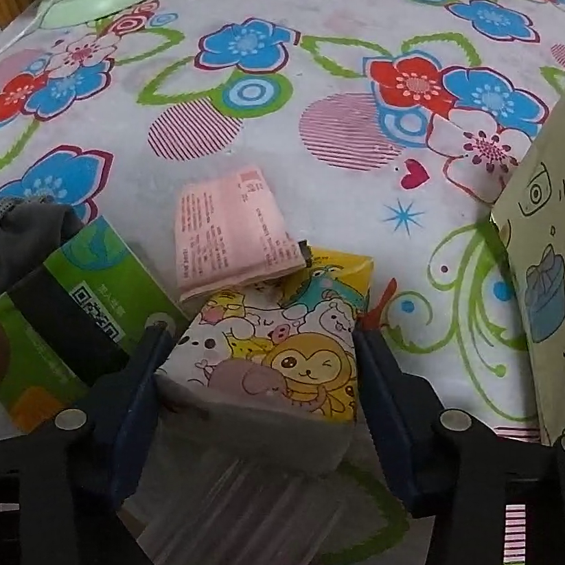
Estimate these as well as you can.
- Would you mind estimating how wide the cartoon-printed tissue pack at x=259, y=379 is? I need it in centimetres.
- My estimate is 4.6 centimeters.
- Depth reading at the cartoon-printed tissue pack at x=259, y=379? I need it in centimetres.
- Approximately 9.8 centimeters.
